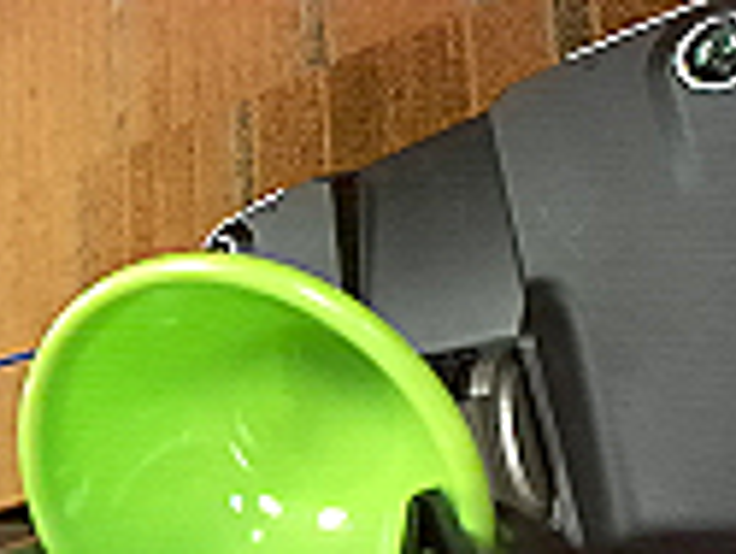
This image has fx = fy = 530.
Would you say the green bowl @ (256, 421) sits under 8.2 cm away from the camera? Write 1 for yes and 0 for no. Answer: 0
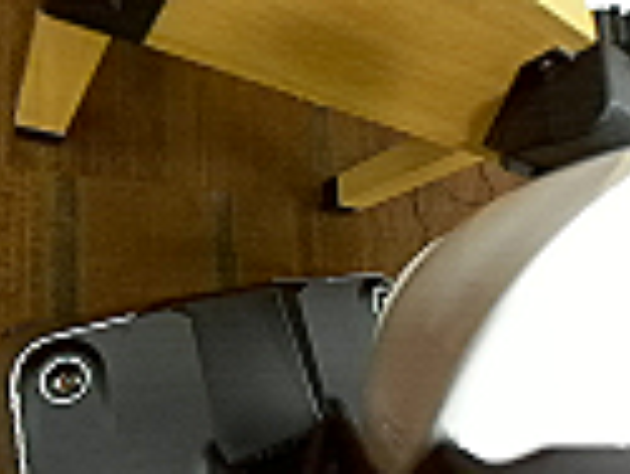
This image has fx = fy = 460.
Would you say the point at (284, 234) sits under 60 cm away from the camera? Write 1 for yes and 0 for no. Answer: 0
